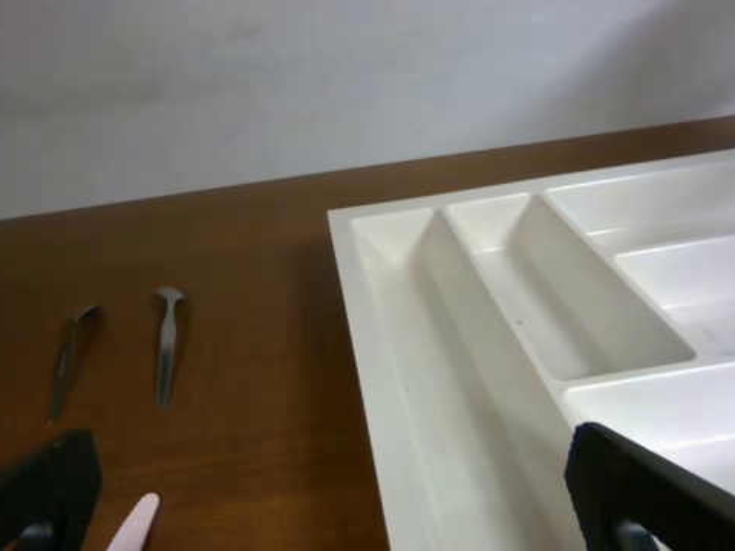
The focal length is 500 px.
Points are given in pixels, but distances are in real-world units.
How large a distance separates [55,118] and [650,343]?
0.59 metres

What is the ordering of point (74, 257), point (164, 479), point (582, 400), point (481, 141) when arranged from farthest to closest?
point (481, 141), point (74, 257), point (164, 479), point (582, 400)

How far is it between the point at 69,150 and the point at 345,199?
0.32 meters

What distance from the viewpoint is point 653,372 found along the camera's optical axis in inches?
9.93

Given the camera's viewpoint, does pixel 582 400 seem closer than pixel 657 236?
Yes

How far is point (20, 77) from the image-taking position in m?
0.49

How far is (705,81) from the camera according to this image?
61.7 centimetres

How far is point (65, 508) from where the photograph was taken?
81mm

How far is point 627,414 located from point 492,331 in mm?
87

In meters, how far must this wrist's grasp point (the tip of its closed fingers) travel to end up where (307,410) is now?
0.22

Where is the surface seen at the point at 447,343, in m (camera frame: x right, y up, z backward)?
(0.056, -0.048, -0.355)

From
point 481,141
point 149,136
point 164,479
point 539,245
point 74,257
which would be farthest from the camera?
point 481,141

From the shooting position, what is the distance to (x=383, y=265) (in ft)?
1.37

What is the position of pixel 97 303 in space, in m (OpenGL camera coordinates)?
(-0.235, -0.025, -0.416)

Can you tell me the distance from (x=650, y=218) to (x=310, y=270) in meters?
0.30

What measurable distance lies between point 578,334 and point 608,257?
0.06 metres

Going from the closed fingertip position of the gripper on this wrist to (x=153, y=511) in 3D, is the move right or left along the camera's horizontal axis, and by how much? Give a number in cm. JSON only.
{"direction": "left", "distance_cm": 10.8}

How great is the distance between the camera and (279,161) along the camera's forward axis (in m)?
0.59

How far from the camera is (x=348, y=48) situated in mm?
533

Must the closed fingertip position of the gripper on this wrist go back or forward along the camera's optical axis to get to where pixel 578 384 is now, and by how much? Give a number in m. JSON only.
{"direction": "forward", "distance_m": 0.154}

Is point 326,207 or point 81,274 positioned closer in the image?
point 81,274

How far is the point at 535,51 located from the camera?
1.860ft

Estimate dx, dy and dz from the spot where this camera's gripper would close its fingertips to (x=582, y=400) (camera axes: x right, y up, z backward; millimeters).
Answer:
(111, -27, -153)

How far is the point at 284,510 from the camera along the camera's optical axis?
256 mm

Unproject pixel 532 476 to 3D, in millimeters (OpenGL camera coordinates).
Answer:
(87, -107, -267)

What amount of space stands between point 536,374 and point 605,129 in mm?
481
